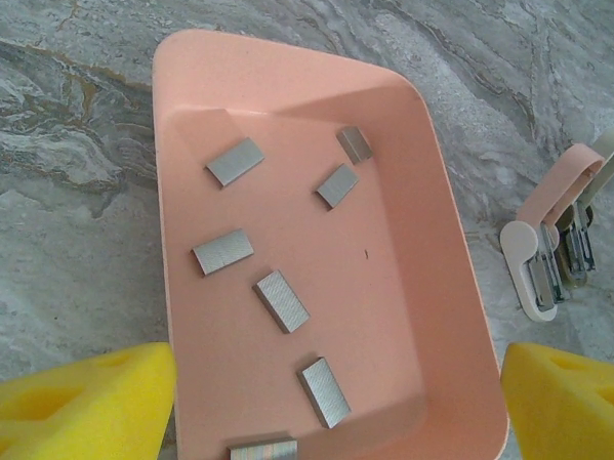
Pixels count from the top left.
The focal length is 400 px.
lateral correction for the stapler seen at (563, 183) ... 13.1 cm to the right
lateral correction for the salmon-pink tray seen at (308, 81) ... 1.5 cm to the left
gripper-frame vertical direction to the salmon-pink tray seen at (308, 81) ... up
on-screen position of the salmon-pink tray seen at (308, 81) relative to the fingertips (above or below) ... above
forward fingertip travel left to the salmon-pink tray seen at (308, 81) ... 13.3 cm
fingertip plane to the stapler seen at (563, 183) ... 15.0 cm
